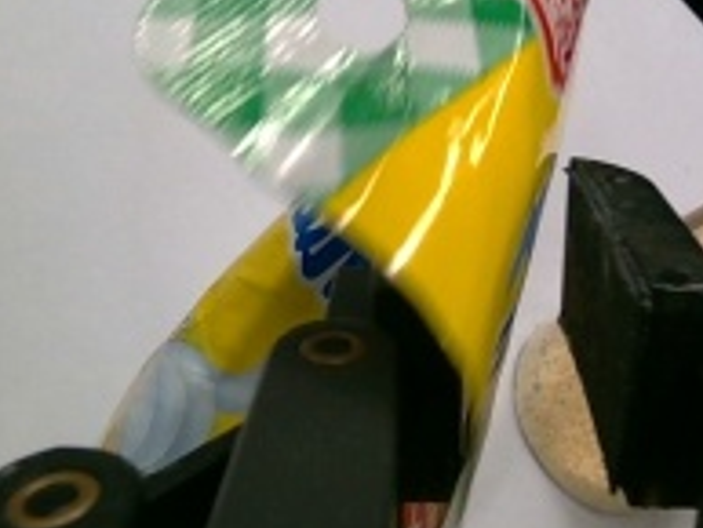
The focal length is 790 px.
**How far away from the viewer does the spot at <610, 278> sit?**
The depth is 84 millimetres.

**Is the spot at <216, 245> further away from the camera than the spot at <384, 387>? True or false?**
true

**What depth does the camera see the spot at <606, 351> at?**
The camera is 85 millimetres from the spot at <606, 351>.

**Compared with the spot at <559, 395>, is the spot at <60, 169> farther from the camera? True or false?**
false

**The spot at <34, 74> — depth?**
Looks like 264 millimetres.

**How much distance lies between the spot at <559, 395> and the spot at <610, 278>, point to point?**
Around 225 millimetres.

